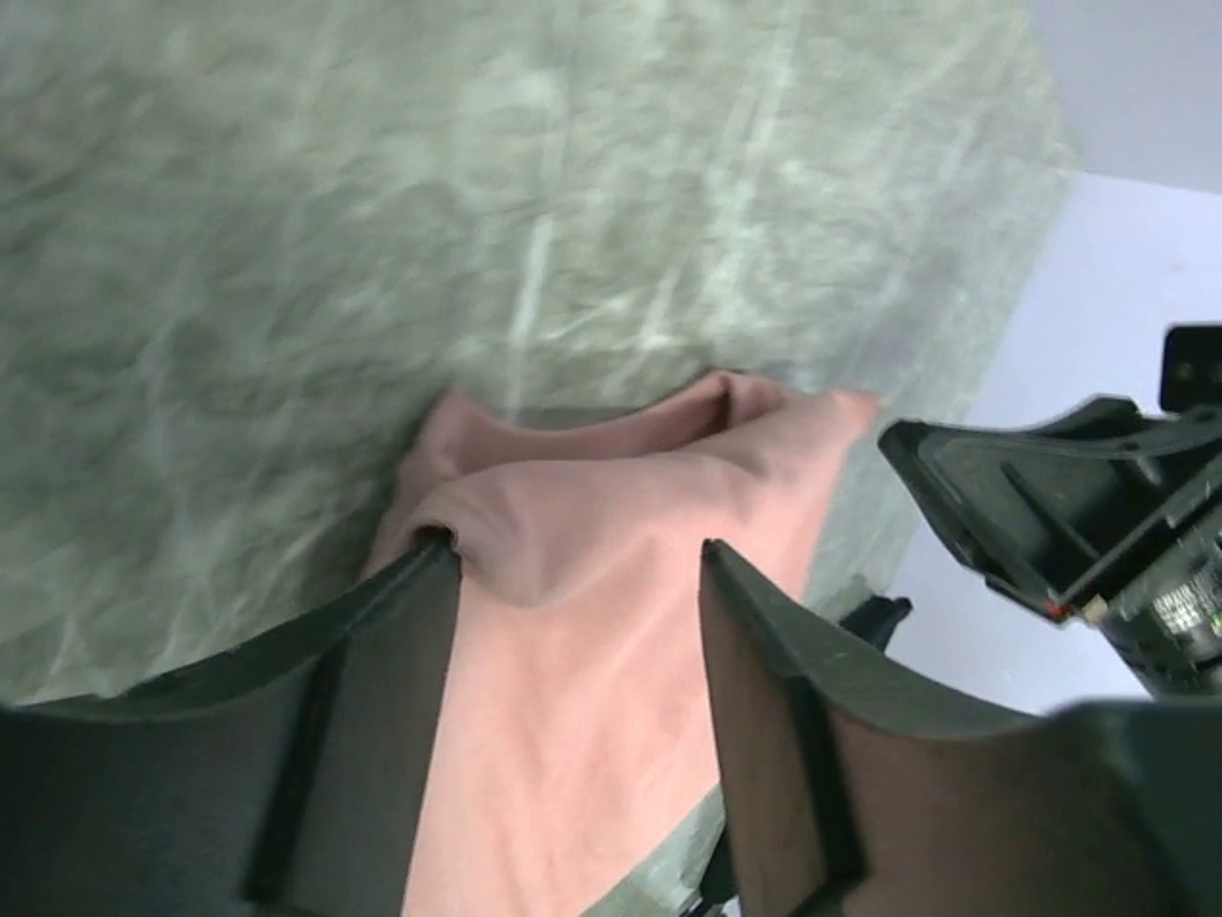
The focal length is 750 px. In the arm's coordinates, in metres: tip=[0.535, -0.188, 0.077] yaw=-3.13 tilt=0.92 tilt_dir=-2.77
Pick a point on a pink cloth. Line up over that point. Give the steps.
Pink cloth: pixel (575, 755)
Going straight down, the gripper lands at: (496, 505)
Offset right in the image: about 0.024 m
Offset up in the image: about -0.117 m
Image right, in the arm's axes = (cos(yaw), sin(yaw)) = (cos(-3.13), sin(-3.13)) = (-1.000, -0.012)
Image up, in the arm's axes = (-sin(yaw), cos(yaw)) = (0.012, -1.000)
Move = offset right * image right + offset up * image up = 0.024 * (-1.000, -0.012) + (-0.117) * (0.012, -1.000) = (-0.025, 0.117) m
New position = tip + move = (0.535, -0.188) + (-0.025, 0.117) = (0.510, -0.071) m
Distance to move = sqrt((-0.025)^2 + 0.117^2) = 0.120 m
Lined up before the move (within 0.02 m)? 0.120 >= 0.02, so no
